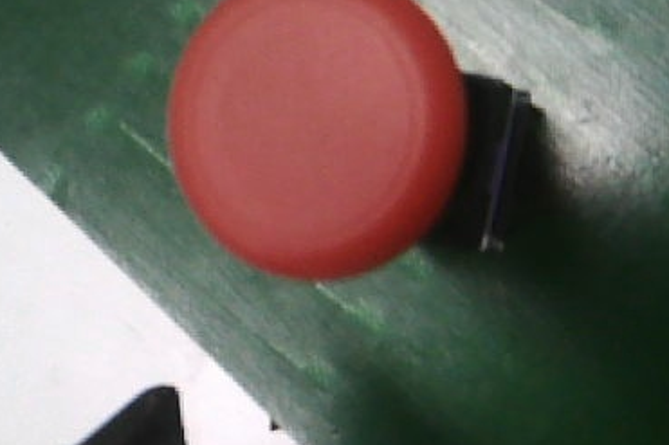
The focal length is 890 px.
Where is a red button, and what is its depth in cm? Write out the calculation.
Location: (318, 98)
Edges: (170, 121), (464, 121)
Size in the image = 464 - 170 = 294 px
True size: about 3.3 cm
Depth = focal length * true size / size in the image = 890 * 3.3 / 294 = 10.0 cm
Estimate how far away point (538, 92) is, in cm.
17.7
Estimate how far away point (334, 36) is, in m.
0.094
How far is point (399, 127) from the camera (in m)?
0.093
